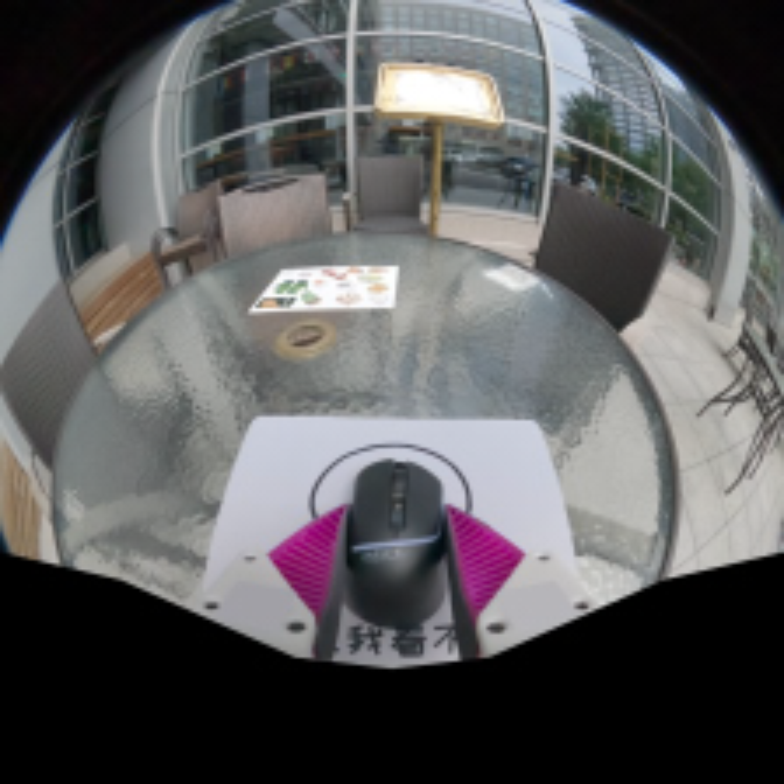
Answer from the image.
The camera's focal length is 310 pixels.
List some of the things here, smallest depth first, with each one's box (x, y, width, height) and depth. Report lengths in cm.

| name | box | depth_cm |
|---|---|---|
| white paper sheet | [203, 416, 375, 252] | 22.9 |
| colorful printed menu | [248, 266, 151, 49] | 46.0 |
| gray wicker chair | [536, 182, 136, 147] | 77.0 |
| gray wicker chair | [217, 175, 115, 84] | 107.3 |
| gray wicker chair | [150, 182, 74, 105] | 194.3 |
| gray wicker chair | [354, 158, 73, 76] | 199.6 |

